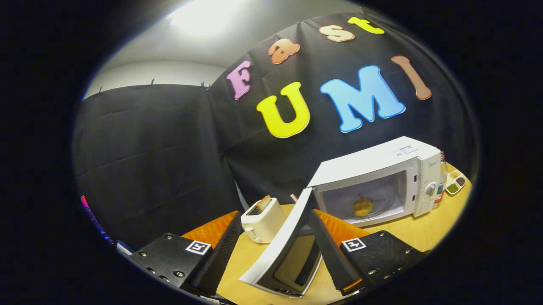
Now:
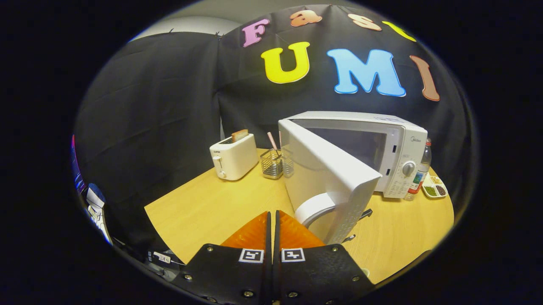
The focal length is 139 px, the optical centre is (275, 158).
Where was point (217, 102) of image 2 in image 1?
[227, 165]
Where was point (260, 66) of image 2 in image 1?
[259, 121]
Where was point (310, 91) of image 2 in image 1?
[317, 138]
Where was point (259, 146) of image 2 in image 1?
[282, 202]
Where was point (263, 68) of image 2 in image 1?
[263, 123]
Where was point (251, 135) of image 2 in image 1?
[274, 200]
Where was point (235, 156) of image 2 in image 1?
[266, 223]
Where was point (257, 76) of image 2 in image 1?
[260, 133]
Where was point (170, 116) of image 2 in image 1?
[184, 186]
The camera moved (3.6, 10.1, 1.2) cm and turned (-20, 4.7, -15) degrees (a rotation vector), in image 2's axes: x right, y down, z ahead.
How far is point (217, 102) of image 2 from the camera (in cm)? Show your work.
Match in image 1: (227, 165)
Lens distortion: too large to triangulate
Depth ≈ 91.9 cm
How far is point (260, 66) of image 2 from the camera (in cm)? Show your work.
Match in image 1: (259, 121)
Lens distortion: too large to triangulate
Depth ≈ 67.9 cm
